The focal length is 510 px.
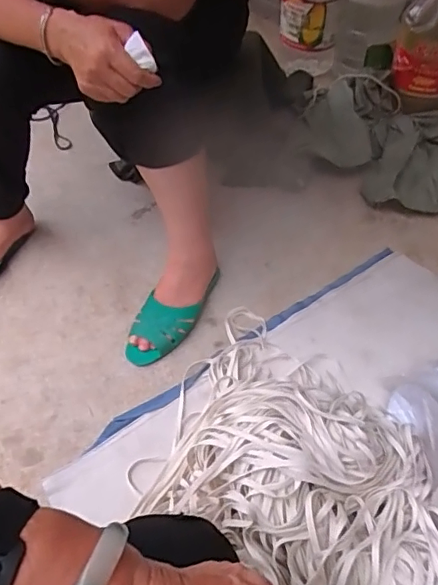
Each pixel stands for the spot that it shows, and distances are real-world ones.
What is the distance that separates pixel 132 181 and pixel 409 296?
65.5cm

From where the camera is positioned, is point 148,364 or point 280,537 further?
point 148,364

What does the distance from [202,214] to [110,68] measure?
0.30 metres

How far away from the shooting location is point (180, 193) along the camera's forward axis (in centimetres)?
79.0

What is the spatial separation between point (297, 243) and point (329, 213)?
10.4 centimetres

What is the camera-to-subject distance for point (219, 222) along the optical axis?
100.2cm

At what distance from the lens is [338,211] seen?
104.8cm

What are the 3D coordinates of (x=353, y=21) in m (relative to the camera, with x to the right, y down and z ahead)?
(0.345, -0.696, 1.274)

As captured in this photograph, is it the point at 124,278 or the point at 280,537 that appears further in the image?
the point at 124,278

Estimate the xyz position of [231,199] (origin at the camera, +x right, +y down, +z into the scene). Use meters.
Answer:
(0.026, -0.189, 1.037)

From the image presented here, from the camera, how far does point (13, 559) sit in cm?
24.2

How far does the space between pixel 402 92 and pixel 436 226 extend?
1.222ft

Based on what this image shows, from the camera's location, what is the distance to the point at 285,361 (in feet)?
2.78

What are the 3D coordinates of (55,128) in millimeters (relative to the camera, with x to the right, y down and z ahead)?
(-419, -423, 1319)

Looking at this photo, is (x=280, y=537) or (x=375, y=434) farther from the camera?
(x=375, y=434)

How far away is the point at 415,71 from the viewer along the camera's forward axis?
44.75 inches

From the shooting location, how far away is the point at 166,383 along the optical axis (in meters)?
0.87

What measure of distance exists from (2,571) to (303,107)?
3.738 feet

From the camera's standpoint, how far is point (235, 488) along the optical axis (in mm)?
642

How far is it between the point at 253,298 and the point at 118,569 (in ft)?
2.34

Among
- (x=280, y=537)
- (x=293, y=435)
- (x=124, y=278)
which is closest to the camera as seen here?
(x=280, y=537)

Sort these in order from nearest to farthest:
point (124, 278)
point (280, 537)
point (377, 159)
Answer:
point (280, 537)
point (124, 278)
point (377, 159)

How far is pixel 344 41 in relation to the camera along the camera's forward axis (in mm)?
1323
